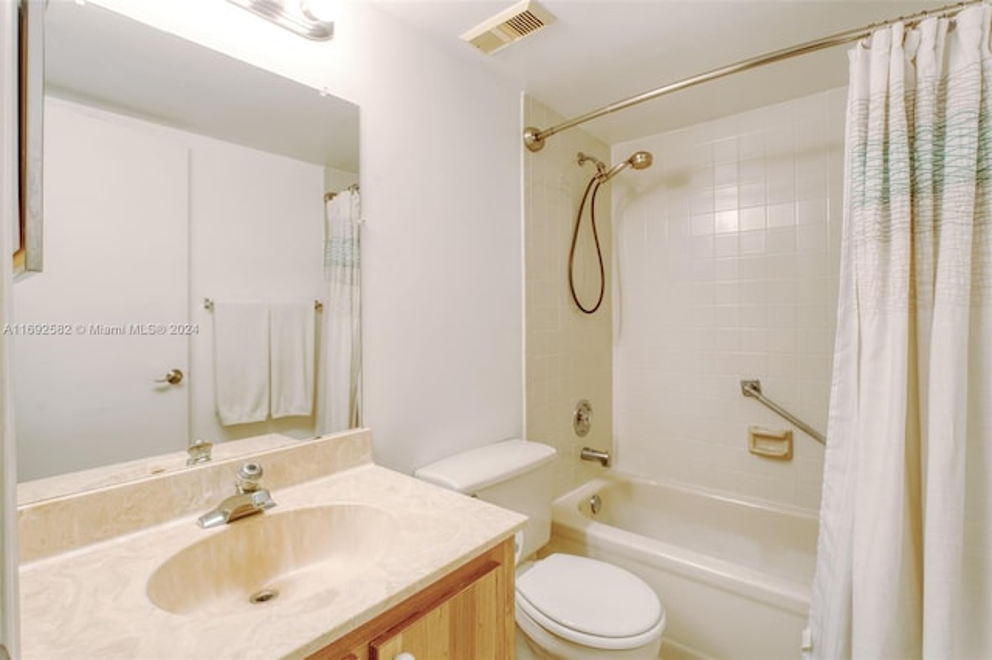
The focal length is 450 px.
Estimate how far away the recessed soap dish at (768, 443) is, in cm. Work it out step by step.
Edges: (747, 443), (793, 443)
True span ≈ 20.9 cm
Span in the image = 793 - 747 = 46 px
Distance = focal length * true span / span in the image = 450 * 20.9 / 46 = 204.5 cm
